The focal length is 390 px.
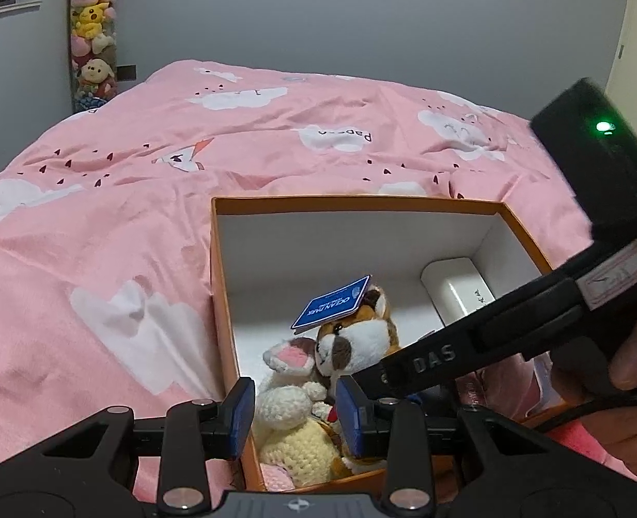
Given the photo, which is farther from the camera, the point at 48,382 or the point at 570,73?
the point at 570,73

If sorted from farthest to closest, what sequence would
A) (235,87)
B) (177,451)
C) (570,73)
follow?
(570,73), (235,87), (177,451)

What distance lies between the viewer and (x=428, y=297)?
41.8 centimetres

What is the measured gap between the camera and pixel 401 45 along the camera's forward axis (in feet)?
6.245

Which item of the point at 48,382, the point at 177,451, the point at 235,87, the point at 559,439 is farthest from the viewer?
the point at 235,87

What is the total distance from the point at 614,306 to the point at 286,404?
181 millimetres

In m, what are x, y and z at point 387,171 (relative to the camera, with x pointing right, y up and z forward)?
(0.098, 0.124, 0.530)

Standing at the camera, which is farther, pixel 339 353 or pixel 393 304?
pixel 393 304

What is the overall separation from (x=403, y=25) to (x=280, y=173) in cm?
183.0

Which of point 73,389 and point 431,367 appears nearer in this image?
point 431,367

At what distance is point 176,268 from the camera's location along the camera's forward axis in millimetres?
334

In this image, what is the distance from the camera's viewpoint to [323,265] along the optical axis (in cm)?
37.4

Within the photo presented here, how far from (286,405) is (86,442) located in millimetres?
156

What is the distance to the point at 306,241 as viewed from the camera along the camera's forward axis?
0.343 m

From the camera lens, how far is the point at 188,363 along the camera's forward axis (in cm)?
27.8

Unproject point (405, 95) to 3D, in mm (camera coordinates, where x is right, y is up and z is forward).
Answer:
(228, 428, 928)

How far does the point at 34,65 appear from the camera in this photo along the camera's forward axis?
1319mm

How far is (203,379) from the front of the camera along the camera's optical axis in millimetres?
274

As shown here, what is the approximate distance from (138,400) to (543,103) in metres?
2.695

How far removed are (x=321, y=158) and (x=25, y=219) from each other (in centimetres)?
46.5

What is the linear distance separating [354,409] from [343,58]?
217.7 centimetres

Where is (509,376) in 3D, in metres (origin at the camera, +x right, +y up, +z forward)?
(0.130, -0.075, 0.228)

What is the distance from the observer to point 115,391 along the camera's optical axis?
0.212 m
